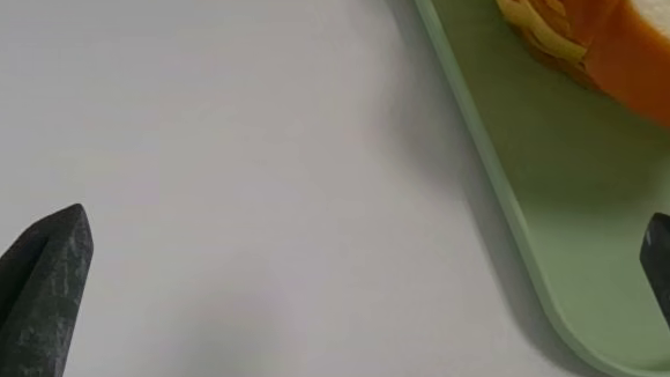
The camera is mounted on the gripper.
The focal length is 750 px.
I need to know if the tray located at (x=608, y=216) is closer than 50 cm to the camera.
Yes

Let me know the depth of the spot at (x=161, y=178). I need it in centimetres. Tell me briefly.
24.8 cm, roughly.

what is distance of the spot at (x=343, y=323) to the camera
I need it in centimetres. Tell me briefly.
The camera is 23.5 cm from the spot at (x=343, y=323).

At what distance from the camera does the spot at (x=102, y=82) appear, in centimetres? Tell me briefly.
26.1 cm from the camera.

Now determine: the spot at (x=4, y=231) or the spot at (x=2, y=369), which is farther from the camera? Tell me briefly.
I'd go with the spot at (x=4, y=231).

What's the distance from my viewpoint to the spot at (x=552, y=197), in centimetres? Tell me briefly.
Maybe 26.2 cm.

